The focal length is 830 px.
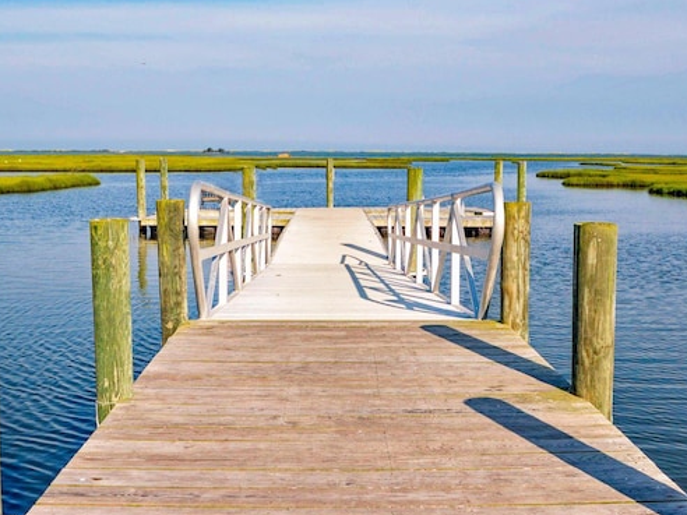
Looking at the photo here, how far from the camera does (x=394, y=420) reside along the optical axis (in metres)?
4.67

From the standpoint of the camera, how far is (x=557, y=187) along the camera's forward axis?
55.9 meters

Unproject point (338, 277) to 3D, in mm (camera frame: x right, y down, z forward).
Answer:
(-63, 256, 10830)

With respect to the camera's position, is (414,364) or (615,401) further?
(615,401)

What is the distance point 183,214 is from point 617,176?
57.7 meters

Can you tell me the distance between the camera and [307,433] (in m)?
4.46

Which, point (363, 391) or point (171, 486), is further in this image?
point (363, 391)

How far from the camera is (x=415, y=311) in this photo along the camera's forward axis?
8.07 metres

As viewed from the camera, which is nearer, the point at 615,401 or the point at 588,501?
the point at 588,501

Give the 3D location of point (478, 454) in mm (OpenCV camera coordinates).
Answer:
(678, 990, 4142)

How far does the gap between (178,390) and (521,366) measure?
2.35 meters

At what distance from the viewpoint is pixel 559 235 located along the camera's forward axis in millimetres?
24993

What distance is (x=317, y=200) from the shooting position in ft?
133

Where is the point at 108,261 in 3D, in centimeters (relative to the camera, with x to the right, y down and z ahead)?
(-150, 3, 533)

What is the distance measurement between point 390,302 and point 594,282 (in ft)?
12.9

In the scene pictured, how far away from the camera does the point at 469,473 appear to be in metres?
3.90

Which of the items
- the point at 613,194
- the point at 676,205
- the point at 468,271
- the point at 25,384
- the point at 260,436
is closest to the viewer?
the point at 260,436

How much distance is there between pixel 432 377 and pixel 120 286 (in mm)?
2128

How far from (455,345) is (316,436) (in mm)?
2278

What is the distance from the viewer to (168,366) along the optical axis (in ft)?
18.9

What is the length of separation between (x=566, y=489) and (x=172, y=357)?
3193 mm

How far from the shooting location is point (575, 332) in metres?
5.06

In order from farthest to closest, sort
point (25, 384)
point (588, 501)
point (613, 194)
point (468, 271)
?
point (613, 194)
point (25, 384)
point (468, 271)
point (588, 501)
